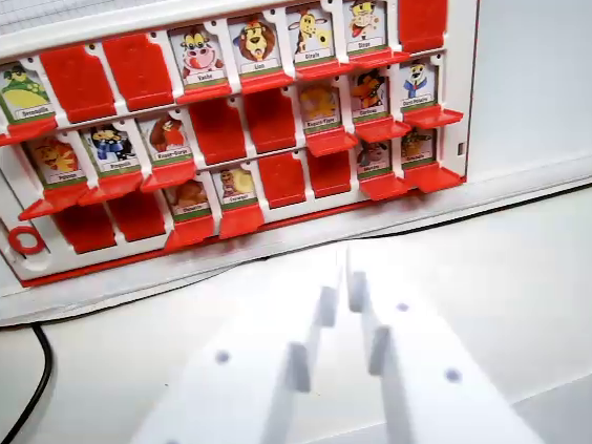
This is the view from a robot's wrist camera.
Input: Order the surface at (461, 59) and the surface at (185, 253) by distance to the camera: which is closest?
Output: the surface at (461, 59)
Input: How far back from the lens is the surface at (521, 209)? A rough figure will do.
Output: 27cm
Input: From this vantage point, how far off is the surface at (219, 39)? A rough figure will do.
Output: 20cm
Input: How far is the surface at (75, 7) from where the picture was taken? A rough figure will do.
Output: 19cm
